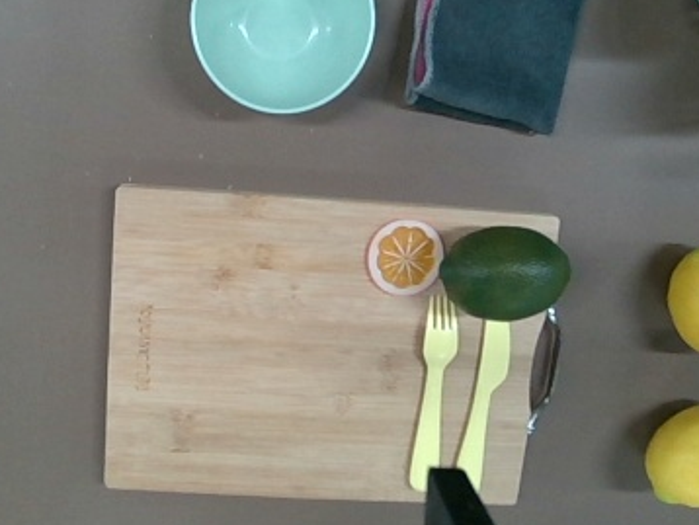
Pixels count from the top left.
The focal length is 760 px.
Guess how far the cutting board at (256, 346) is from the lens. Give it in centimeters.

About 57.3 centimeters.

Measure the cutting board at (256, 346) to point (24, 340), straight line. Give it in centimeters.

About 17.7 centimeters, straight-line.

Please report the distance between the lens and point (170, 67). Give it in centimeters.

52.6 centimeters, roughly.

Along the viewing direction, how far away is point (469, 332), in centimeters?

It's roughly 59.3 centimeters from the lens.

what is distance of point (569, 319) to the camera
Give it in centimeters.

I'd say 61.8 centimeters.

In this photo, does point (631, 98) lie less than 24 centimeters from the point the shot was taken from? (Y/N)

N.

